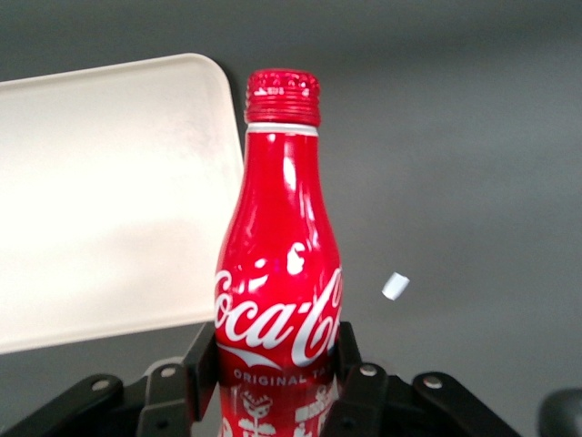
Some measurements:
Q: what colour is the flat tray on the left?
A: the tray is a creamy white.
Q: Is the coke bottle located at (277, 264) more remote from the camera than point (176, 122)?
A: no
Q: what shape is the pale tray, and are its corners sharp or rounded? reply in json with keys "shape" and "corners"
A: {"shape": "rectangular", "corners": "rounded"}
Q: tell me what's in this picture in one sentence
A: a black gripper is around a red coca-cola bottle, with a pale tray on the left and a small white piece on the right, all against a grey surface.
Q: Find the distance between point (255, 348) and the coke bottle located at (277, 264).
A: As the crow flies, point (255, 348) to the coke bottle located at (277, 264) is 2.9 centimeters.
